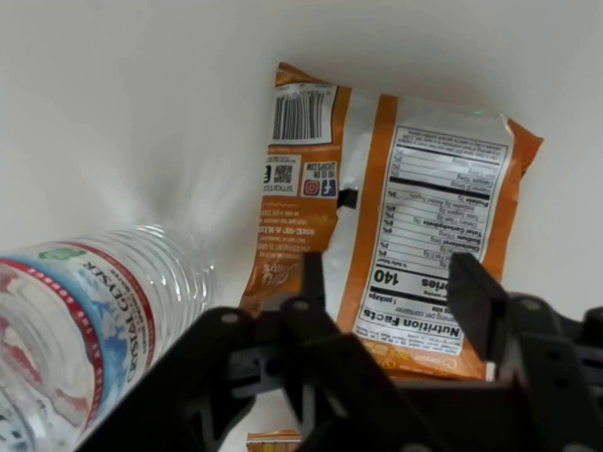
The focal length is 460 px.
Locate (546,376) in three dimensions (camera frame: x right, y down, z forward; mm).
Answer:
(47, 29, 88)

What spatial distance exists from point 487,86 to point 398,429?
0.212m

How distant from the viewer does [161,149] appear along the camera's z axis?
25.4 centimetres

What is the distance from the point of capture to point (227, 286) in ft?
0.847

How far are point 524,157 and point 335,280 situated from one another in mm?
99

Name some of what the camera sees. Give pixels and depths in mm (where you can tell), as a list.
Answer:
- orange snack packet (430, 207): 199 mm
- clear water bottle (56, 314)

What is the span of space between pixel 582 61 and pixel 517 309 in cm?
17.7

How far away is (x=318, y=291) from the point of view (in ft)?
0.441

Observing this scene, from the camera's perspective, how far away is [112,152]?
0.257 meters

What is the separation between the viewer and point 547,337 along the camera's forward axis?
10.2 centimetres

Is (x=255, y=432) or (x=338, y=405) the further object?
(x=255, y=432)

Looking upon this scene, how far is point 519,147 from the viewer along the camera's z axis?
0.199 metres

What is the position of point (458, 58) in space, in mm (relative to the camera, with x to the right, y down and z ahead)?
(82, -87, 239)

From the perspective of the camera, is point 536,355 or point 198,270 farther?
point 198,270

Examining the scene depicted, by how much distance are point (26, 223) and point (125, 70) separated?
10.4cm

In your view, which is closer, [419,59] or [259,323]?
[259,323]

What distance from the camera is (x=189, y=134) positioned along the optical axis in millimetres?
252

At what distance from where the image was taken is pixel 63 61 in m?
0.254
